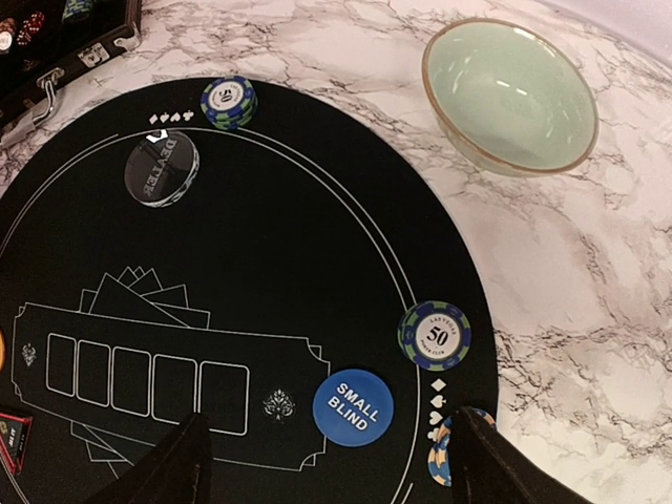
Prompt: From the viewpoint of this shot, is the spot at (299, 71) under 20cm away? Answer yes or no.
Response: no

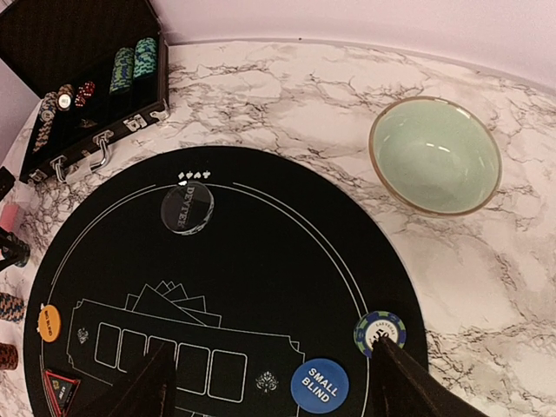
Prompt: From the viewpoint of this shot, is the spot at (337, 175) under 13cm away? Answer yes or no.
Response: no

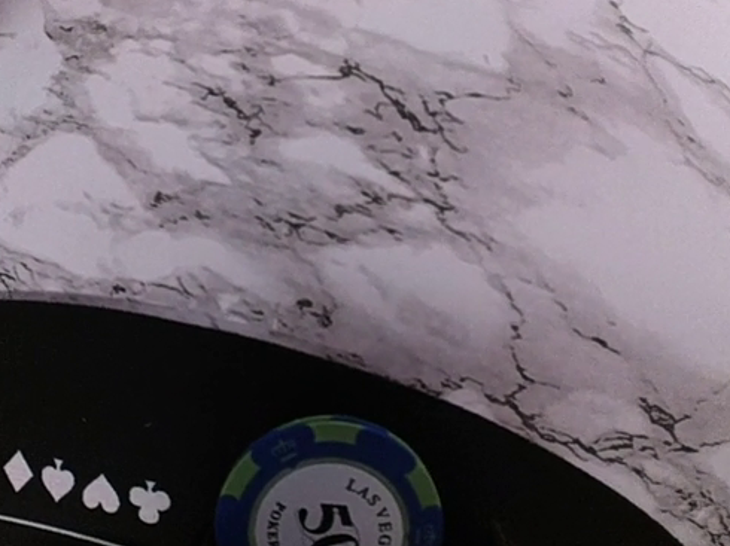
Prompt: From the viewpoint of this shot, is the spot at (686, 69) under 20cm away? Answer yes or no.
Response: yes

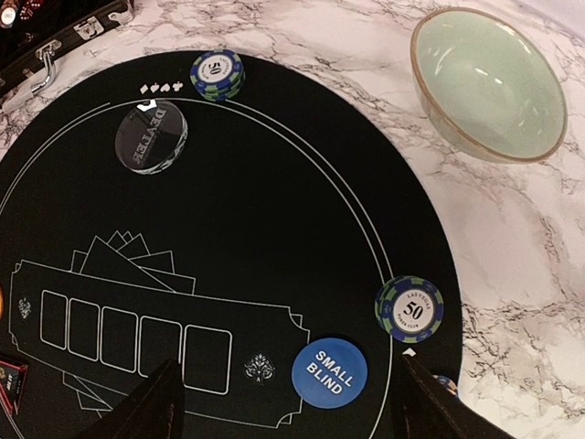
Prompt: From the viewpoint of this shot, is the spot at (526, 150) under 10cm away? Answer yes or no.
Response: no

